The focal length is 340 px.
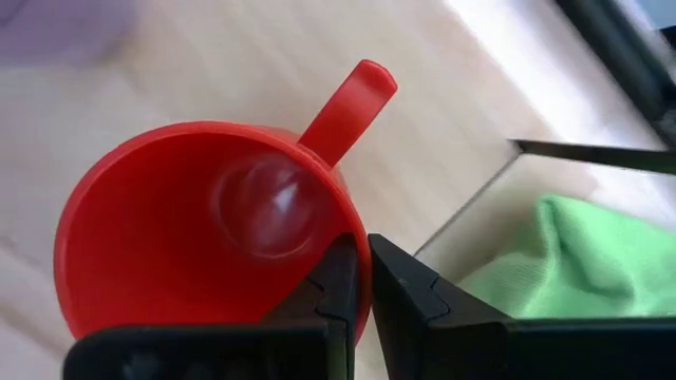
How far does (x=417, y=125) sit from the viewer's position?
0.193m

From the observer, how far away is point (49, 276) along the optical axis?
0.734 feet

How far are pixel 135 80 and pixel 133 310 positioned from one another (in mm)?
121

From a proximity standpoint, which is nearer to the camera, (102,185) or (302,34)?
(102,185)

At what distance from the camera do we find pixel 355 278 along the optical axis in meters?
0.080

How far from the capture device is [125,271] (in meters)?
0.111

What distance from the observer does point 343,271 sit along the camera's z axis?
0.078 metres

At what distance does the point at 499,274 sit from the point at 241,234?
0.551 ft

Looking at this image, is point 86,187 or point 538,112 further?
point 538,112

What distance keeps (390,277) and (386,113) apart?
4.97 inches

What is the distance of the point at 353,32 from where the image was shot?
182 mm

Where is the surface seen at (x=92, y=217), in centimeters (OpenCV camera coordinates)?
(-6.9, 0.8, 9.6)

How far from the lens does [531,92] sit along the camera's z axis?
0.790 ft

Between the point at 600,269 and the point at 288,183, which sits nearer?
the point at 288,183

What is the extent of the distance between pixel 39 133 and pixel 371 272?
191mm

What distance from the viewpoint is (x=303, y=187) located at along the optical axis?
155 millimetres

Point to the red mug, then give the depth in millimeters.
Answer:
[191, 226], 141 millimeters

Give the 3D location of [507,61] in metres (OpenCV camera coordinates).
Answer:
(0.117, -0.087, 0.235)
